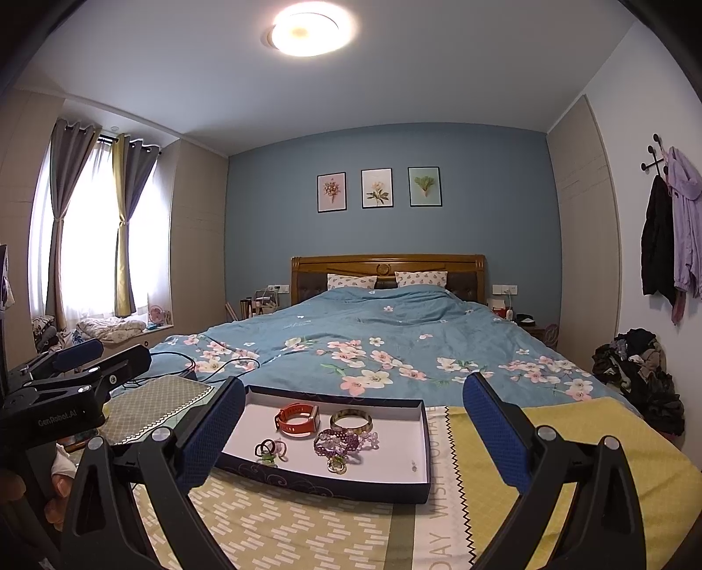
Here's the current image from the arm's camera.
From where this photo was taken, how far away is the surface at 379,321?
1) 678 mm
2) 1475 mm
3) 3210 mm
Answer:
2) 1475 mm
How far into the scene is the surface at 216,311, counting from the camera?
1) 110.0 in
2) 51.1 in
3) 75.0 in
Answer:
1) 110.0 in
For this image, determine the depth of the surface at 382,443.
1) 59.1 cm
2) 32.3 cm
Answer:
2) 32.3 cm
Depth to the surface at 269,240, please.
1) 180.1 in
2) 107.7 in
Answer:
2) 107.7 in
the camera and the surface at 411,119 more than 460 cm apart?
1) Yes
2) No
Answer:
2) No
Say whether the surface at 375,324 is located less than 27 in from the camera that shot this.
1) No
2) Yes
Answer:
1) No
